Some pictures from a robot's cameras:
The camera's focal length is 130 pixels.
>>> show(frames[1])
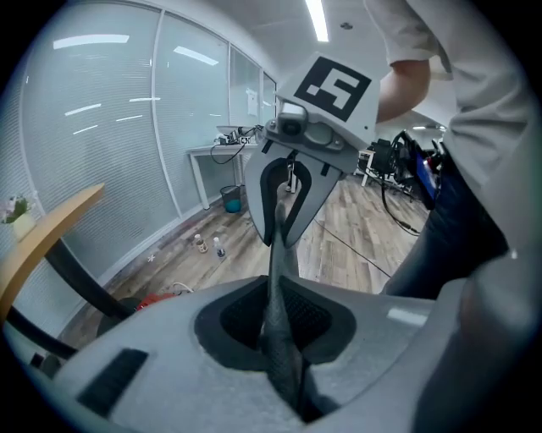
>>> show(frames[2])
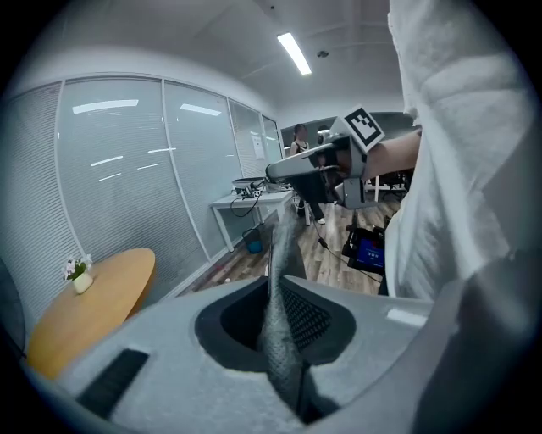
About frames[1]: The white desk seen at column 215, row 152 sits 104.6 centimeters from the camera.
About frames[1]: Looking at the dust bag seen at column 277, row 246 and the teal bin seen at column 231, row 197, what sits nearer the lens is the dust bag.
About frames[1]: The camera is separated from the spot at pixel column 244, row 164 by 217.8 centimeters.
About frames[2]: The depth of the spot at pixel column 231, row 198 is 152.1 centimeters.
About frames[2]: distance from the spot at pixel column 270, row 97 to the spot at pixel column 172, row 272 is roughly 468.2 centimeters
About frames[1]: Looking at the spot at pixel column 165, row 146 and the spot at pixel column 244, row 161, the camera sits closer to the spot at pixel column 165, row 146.
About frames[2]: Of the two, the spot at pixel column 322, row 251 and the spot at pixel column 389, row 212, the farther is the spot at pixel column 389, row 212.
